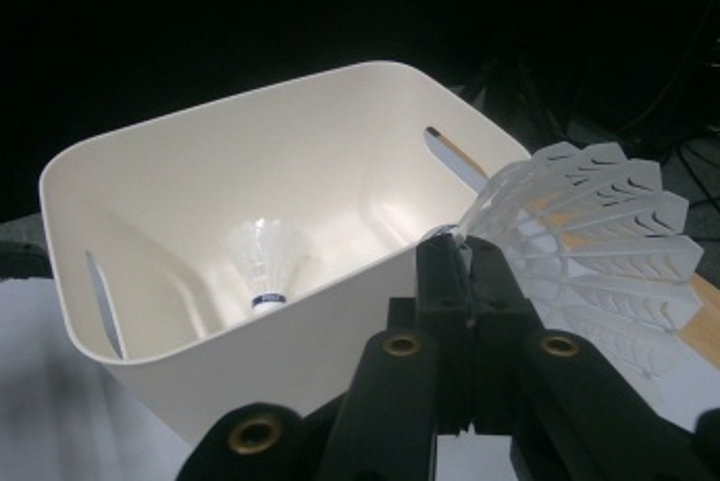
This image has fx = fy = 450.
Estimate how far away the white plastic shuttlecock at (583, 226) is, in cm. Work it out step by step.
True size ≈ 7.5 cm
Edges: (519, 162), (682, 326)
Size in pixels = √((682 − 519)² + (326 − 162)²) = 231 px
Depth = focal length × true size ÷ size in pixels = 450 × 7.5 ÷ 231 = 14.6 cm
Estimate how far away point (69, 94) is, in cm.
104.6
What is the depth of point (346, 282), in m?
0.215
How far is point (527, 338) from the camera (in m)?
0.073
